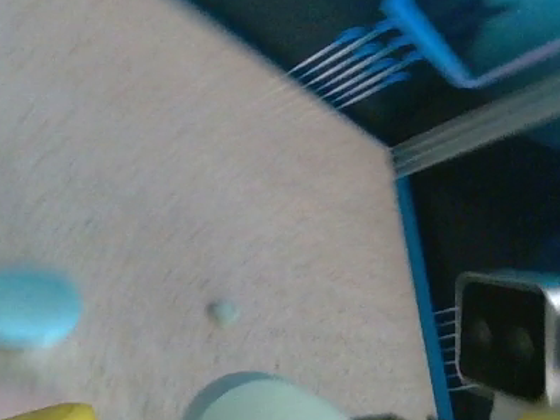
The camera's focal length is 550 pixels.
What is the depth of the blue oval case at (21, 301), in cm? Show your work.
Physical size ~ 4.4 cm
Opposite edges: (21, 268), (21, 349)
Size in the image = 349 - 268 = 81 px
Depth = focal length * physical size / size in the image = 550 * 4.4 / 81 = 29.9 cm
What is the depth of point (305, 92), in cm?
69.2
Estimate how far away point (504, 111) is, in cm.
78.9
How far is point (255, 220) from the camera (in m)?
0.528
